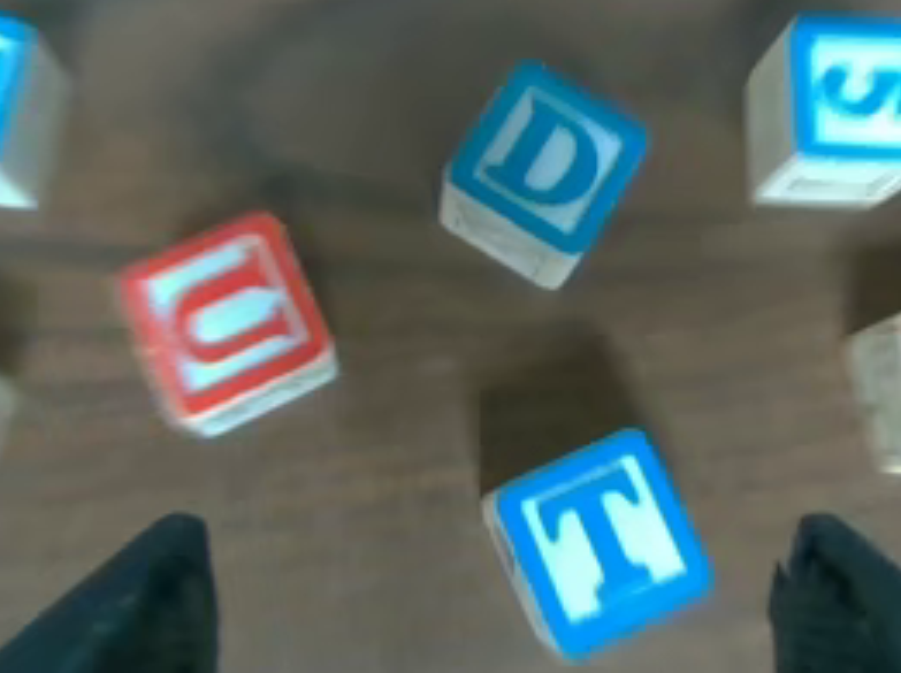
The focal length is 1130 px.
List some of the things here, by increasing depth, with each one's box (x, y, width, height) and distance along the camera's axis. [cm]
1. blue letter block: [487, 428, 224, 231]; 19.1 cm
2. red letter block: [117, 214, 221, 221]; 19.9 cm
3. blue letter block: [442, 62, 204, 224]; 21.1 cm

